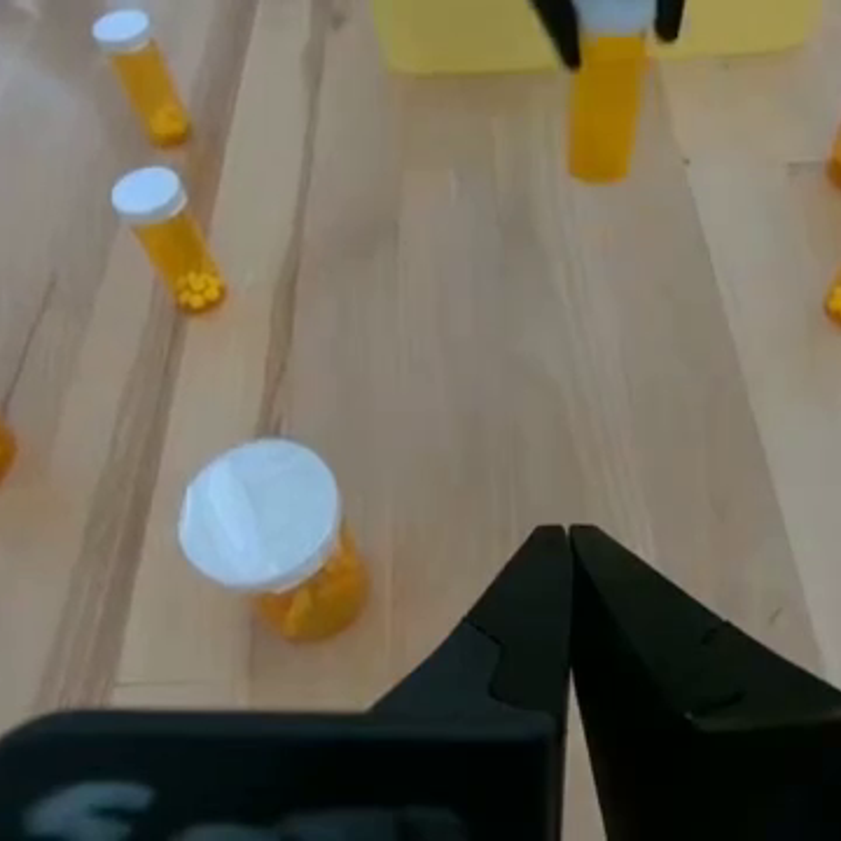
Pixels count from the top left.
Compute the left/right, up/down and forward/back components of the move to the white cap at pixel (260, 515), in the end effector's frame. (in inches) left: 2.9 / down: 1.7 / forward: 3.6
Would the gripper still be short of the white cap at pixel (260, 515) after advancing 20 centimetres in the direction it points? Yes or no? no
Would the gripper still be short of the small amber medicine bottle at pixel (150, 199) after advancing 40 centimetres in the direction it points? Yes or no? no
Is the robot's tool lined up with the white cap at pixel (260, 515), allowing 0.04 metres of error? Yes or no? no
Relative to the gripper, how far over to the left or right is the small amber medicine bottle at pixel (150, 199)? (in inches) left: 5.6
